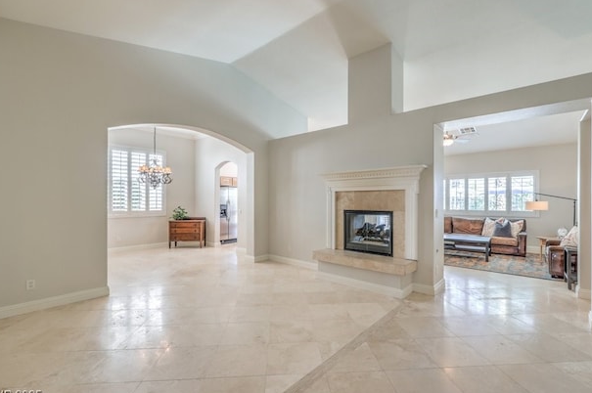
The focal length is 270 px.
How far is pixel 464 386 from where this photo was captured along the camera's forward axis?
6.51ft

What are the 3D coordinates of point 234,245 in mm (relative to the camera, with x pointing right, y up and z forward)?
(-1853, -1490, 8265)

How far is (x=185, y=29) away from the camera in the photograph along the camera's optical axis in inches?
164

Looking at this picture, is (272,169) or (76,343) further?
(272,169)

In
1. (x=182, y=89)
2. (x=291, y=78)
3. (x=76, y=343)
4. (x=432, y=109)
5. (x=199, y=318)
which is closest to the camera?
(x=76, y=343)

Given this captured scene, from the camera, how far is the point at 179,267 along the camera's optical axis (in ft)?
18.4

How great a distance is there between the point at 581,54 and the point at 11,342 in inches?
320

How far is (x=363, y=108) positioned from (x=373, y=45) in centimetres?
98

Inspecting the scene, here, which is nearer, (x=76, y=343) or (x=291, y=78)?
(x=76, y=343)

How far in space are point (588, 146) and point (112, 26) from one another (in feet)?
22.0

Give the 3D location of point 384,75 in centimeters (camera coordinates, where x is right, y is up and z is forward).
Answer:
(143, 195, 442)

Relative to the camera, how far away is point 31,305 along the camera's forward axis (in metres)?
3.43

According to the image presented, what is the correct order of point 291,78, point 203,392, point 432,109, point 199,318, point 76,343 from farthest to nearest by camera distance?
1. point 291,78
2. point 432,109
3. point 199,318
4. point 76,343
5. point 203,392

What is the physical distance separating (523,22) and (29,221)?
687cm

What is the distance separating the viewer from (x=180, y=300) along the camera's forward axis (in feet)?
12.2

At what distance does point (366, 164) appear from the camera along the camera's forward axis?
461 centimetres

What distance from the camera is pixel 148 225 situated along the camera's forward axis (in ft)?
25.5

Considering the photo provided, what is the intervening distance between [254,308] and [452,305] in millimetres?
2573

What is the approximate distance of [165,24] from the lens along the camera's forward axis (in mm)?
3961

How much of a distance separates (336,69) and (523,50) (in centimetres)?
294

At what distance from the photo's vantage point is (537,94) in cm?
317

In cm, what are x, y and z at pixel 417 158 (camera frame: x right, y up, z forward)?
(181, 56, 405)

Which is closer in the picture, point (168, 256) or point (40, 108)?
point (40, 108)
